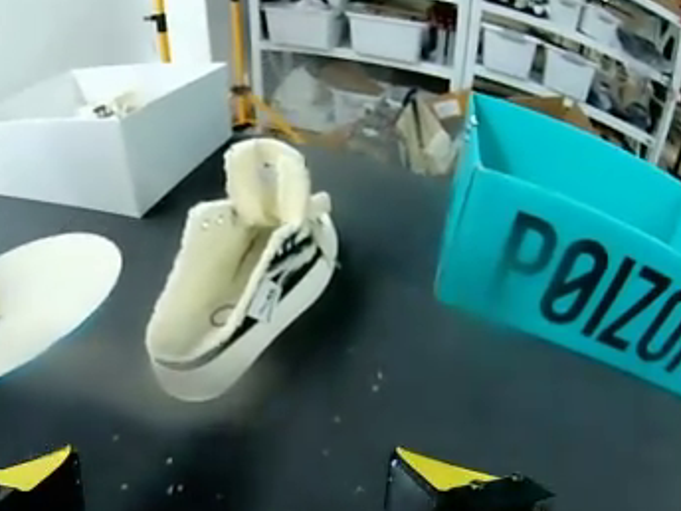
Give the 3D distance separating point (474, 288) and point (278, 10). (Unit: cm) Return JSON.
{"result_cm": 219.6}

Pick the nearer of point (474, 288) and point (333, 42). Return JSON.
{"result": "point (474, 288)"}

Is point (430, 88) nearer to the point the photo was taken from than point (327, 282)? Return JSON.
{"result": false}

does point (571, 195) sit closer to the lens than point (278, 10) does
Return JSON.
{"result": true}

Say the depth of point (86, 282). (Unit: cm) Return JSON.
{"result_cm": 19.9}

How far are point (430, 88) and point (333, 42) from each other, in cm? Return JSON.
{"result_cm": 59.8}

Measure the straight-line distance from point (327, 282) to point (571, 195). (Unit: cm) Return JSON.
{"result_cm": 41.9}

